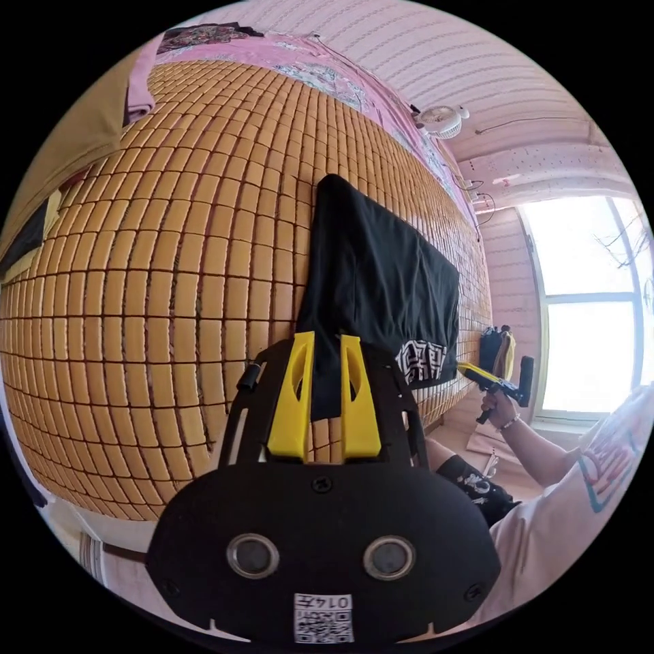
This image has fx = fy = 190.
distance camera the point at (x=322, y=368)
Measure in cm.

20.9 cm

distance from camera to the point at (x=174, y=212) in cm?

12.0 cm

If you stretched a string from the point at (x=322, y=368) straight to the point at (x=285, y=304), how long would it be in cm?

7.9 cm

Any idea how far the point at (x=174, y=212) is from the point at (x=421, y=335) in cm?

39.7 cm

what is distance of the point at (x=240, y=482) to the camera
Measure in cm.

4.4 cm

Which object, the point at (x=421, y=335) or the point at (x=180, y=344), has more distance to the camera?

the point at (x=421, y=335)

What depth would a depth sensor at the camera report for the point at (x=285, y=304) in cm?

18.9 cm

